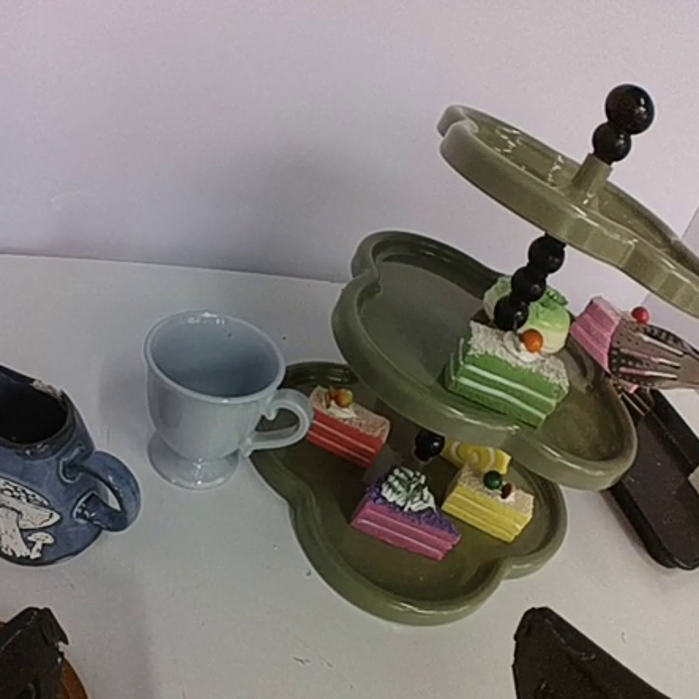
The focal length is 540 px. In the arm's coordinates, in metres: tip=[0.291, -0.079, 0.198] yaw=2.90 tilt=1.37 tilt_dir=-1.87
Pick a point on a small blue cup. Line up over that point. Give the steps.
Small blue cup: pixel (38, 466)
Going straight down, the gripper lands: below the image
Offset right in the image ≈ -0.098 m
Offset up in the image ≈ 0.127 m
Image right, in the arm's axes = (cos(yaw), sin(yaw)) = (cos(2.90), sin(2.90)) = (-0.971, 0.239)
Image up, in the arm's axes = (-sin(yaw), cos(yaw)) = (-0.239, -0.971)
Move = offset right × image right + offset up × image up = -0.098 × (-0.971, 0.239) + 0.127 × (-0.239, -0.971) = (0.065, -0.147) m
Goal = tip + move = (0.291, -0.079) + (0.065, -0.147) = (0.356, -0.226) m
Distance to move = √(0.065² + (-0.147)²) = 0.161 m
Already lined up (within 0.02 m)? 0.161 ≥ 0.02, so no
